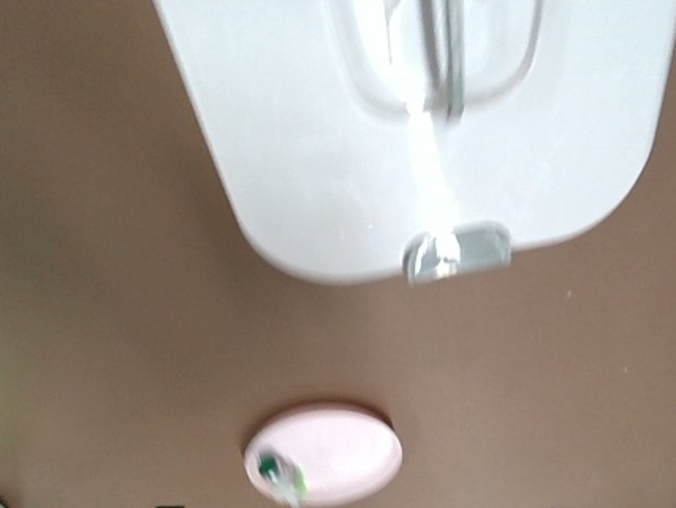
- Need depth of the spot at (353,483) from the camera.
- 0.745 m
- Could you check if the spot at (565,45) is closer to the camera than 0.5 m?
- yes
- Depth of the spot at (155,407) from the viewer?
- 0.645 m
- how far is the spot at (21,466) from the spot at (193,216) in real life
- 0.386 m
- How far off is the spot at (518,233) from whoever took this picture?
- 0.354 m
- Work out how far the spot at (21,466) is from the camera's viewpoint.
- 0.684 m
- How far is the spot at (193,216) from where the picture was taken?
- 0.512 m
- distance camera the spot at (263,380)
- 0.636 m
